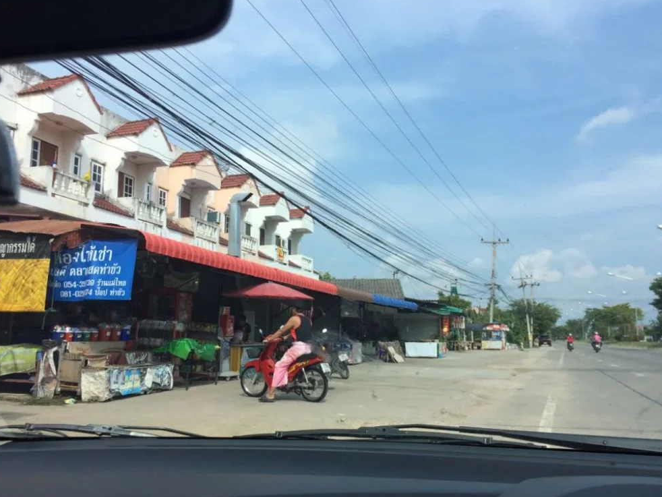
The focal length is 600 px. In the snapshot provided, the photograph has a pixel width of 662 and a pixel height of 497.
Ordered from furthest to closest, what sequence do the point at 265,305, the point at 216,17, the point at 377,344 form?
the point at 377,344, the point at 265,305, the point at 216,17

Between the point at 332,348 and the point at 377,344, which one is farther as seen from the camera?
the point at 377,344

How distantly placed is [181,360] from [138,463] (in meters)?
10.4

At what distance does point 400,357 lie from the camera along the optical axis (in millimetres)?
24208

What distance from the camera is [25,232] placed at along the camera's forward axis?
1058 centimetres

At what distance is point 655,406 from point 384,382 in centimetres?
633

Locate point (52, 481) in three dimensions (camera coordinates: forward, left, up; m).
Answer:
(3.00, 1.39, -1.17)

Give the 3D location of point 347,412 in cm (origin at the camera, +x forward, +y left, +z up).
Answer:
(964, -27, -264)

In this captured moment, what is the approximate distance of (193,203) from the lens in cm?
2639

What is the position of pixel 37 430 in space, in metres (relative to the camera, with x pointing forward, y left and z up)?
(4.27, 2.08, -1.29)

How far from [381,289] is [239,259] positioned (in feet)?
98.3

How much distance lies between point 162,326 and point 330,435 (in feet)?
31.3

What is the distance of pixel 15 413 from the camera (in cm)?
887

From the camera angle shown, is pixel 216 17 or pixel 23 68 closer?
pixel 216 17

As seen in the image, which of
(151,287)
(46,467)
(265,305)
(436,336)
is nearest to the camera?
(46,467)

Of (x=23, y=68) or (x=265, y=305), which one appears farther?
(x=265, y=305)

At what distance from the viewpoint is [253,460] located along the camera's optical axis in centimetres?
320

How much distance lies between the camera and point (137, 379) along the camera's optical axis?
11007 millimetres

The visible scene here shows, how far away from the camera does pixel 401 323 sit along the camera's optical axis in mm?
38223

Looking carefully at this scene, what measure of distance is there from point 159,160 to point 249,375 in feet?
43.0

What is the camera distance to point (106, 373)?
402 inches

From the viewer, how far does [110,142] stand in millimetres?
20678

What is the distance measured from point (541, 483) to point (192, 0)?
2.42 metres
